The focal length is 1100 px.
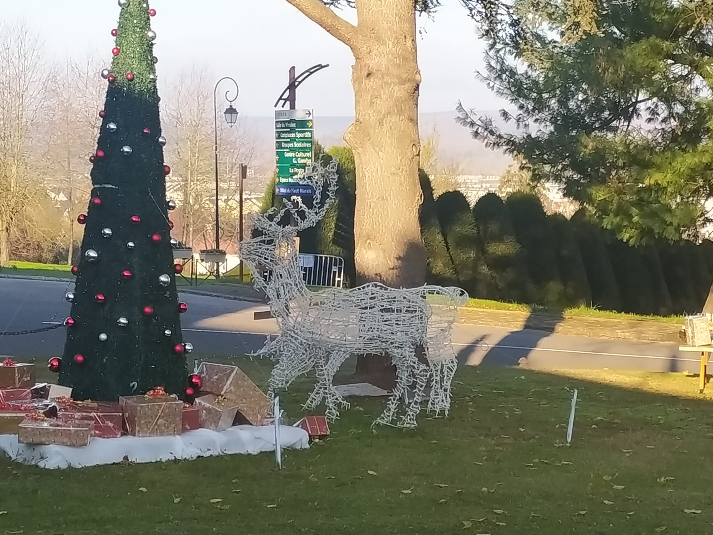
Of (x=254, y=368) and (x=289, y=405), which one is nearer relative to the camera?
(x=289, y=405)

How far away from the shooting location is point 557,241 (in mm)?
28446

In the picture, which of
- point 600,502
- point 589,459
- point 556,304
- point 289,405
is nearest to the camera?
point 600,502

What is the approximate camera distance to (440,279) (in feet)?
90.0

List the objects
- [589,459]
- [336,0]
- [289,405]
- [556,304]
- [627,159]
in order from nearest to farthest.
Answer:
[589,459]
[289,405]
[336,0]
[627,159]
[556,304]

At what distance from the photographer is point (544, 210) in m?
29.5

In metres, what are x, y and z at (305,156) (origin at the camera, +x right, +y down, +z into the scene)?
(-1.15, -2.55, 25.38)

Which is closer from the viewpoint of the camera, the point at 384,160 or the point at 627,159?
the point at 384,160

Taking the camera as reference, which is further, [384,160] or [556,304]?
[556,304]

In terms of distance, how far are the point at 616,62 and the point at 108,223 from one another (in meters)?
11.9

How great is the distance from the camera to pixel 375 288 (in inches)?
371

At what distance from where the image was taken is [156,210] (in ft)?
28.4

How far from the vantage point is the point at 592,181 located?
20.8 metres

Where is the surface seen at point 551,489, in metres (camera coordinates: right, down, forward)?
(1.28, 1.46, 7.12)

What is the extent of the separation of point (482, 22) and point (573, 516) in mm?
8835

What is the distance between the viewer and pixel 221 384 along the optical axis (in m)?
8.68

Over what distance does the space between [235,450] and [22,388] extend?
1.96 meters

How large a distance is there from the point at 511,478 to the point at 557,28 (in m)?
12.0

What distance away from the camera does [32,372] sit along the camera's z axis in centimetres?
924

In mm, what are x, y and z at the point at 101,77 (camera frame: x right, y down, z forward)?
(-2033, -1518, 8937)

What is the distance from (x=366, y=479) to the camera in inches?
287

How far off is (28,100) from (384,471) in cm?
3917

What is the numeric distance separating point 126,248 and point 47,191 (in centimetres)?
3730
